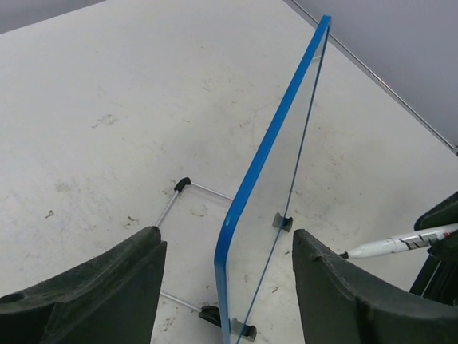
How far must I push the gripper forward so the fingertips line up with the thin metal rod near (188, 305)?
roughly 0.079m
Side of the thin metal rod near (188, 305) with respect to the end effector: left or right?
left
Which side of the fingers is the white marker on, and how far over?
right by 0.113m
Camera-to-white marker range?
roughly 0.202m
